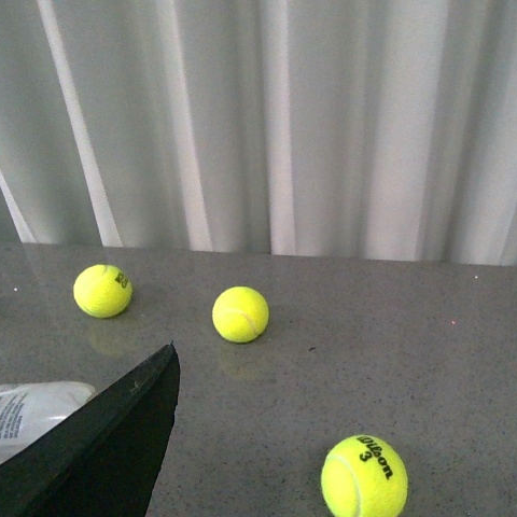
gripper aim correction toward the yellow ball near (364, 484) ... 27mm to the right, 228mm down.
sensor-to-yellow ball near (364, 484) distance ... 314mm.
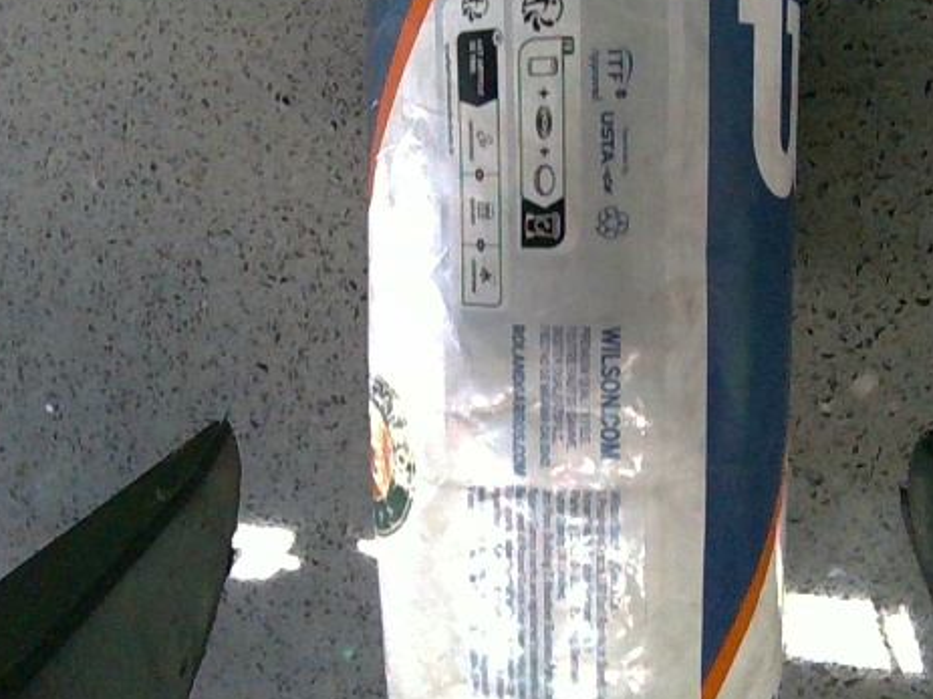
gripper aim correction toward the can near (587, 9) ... 4mm to the right, 47mm up.
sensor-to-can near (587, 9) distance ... 103mm.
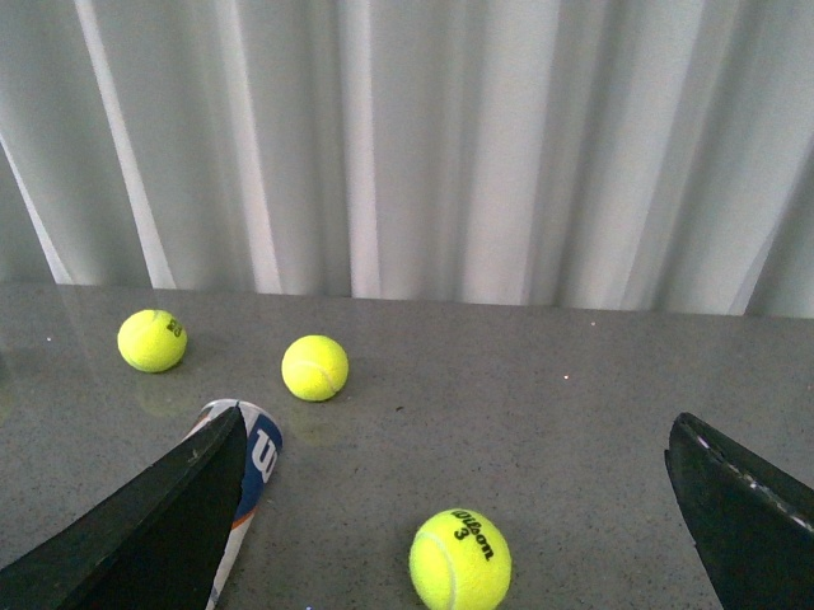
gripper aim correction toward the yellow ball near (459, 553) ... 25mm to the right, 225mm down.
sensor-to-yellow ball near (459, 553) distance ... 321mm.
